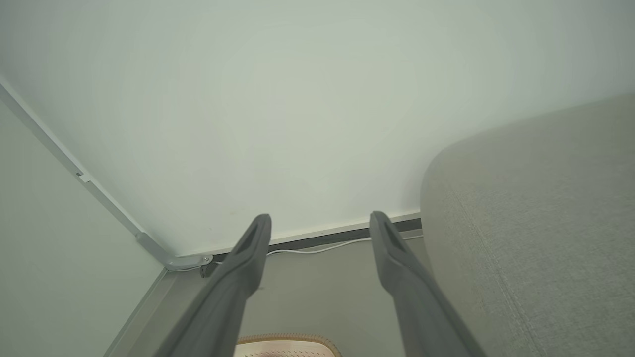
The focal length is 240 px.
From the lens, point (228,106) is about 24 inches away.
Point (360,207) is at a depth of 30 inches.
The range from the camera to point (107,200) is 32 inches.
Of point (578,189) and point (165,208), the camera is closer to point (578,189).
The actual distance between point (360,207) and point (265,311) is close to 17 inches.
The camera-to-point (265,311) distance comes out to 29 inches.
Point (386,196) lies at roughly 29 inches from the camera.
